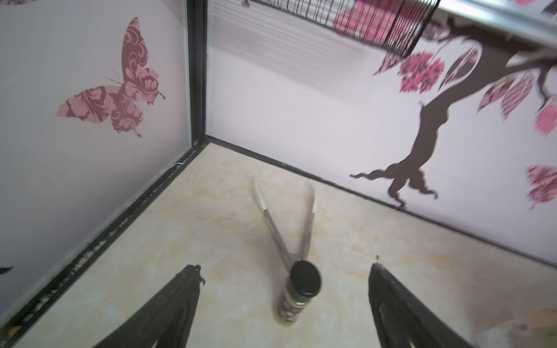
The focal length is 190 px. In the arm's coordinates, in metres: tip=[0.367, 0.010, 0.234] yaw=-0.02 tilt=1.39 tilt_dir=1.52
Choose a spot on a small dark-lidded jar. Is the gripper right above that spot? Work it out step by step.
Small dark-lidded jar: at (302, 286)
Where the gripper would land: below the image
Gap right in the image ≈ 0.054 m
Gap up in the image ≈ 0.056 m
Image right, in the arm's axes = (cos(yaw), sin(yaw)) = (cos(-0.02), sin(-0.02)) = (1.000, -0.020)
Image up, in the arm's axes = (-sin(yaw), cos(yaw)) = (0.020, 1.000)
Move = gap right * image right + gap up * image up = 0.054 * (1.000, -0.020) + 0.056 * (0.020, 1.000) = (0.055, 0.055) m
New position = tip + move = (0.367, 0.010) + (0.055, 0.055) = (0.422, 0.065) m
Length of the move = sqrt(0.055^2 + 0.055^2) = 0.078 m
Lined up (within 0.02 m)? 0.078 >= 0.02, so no
